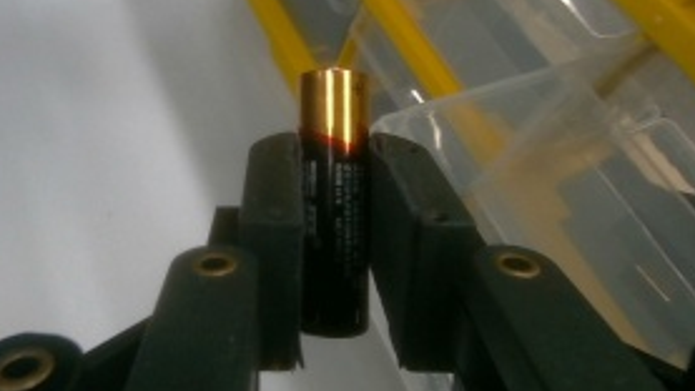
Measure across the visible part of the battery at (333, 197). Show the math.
True size ≈ 4.9 cm
Edge pixels: (333, 68), (333, 337)
Size in pixels = 337 - 68 = 269 px
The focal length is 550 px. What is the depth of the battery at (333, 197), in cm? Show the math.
Depth = focal length * true size / size in pixels = 550 * 4.9 / 269 = 10.0 cm
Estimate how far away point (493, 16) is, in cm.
23.4
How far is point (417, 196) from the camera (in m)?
0.080
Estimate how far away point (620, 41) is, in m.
0.177
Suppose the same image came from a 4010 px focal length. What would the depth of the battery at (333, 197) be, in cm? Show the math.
Depth = focal length * true size / size in pixels = 4010 * 4.9 / 269 = 73.0 cm
